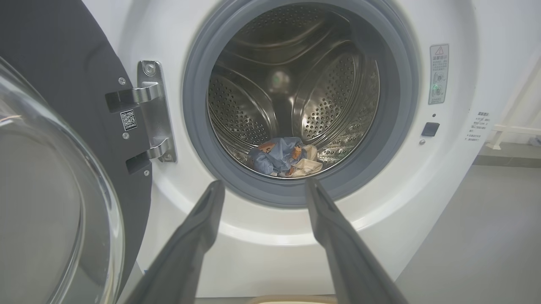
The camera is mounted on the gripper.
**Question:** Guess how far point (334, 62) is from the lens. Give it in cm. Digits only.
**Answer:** 58.7

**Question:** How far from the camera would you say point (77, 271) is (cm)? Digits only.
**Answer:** 18.6

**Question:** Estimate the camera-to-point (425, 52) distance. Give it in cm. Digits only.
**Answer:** 25.9

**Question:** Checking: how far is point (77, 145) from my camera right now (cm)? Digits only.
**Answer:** 11.4

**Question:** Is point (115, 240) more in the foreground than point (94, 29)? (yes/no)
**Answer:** Yes.

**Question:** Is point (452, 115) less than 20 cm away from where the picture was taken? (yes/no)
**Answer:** No.

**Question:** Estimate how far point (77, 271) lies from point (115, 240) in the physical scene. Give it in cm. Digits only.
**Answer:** 10.0

